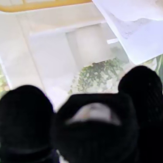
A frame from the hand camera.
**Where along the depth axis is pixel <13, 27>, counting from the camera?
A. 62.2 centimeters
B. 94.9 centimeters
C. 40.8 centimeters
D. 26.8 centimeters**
C

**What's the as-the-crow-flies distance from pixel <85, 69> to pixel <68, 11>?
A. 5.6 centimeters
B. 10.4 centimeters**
B

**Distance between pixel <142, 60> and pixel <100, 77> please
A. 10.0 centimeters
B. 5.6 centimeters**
A

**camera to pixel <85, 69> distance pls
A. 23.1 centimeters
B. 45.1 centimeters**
B

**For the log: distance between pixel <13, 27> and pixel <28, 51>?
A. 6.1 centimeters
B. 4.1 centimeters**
B

